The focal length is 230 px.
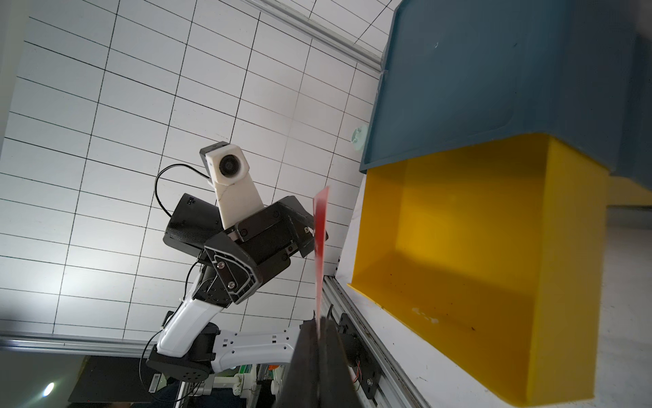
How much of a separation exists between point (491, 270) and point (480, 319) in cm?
3.8

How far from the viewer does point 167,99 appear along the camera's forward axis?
0.648 meters

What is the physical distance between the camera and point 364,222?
284 mm

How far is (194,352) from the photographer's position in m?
0.447

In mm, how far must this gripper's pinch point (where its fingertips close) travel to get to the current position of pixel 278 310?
792

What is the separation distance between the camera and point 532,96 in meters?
0.117

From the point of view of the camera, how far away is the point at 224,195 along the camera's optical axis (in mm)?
235

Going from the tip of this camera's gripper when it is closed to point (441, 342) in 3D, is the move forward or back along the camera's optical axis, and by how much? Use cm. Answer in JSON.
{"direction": "forward", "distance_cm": 6.5}

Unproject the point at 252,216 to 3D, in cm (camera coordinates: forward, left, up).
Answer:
(24.6, 7.1, -1.2)

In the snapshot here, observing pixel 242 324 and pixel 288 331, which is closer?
pixel 288 331

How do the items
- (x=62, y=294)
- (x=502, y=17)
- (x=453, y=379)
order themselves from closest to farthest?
1. (x=502, y=17)
2. (x=453, y=379)
3. (x=62, y=294)

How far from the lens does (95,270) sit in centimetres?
64.3

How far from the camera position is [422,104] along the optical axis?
0.661ft

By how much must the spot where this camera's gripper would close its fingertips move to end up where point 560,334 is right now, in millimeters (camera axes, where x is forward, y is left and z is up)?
(17, -119, -9)

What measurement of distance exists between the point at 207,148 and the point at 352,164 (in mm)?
647

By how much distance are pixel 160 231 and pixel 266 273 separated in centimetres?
59.5

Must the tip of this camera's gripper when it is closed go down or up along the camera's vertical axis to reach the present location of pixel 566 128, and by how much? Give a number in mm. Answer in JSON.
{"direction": "up", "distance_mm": 87}

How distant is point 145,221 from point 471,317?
78.9 cm

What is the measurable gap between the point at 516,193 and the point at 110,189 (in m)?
0.862

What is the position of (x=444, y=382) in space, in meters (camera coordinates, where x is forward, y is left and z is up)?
(0.351, -0.196, -0.256)

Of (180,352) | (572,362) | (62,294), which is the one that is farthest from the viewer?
(62,294)

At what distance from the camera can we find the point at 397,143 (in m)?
0.225

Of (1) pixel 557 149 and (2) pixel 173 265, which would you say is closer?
(1) pixel 557 149

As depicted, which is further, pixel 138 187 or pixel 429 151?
pixel 138 187

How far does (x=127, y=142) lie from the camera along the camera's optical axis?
2.073 feet

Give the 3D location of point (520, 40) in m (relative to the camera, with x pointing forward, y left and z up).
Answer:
(0.129, -0.115, 0.086)

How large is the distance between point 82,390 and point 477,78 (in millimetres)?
1185
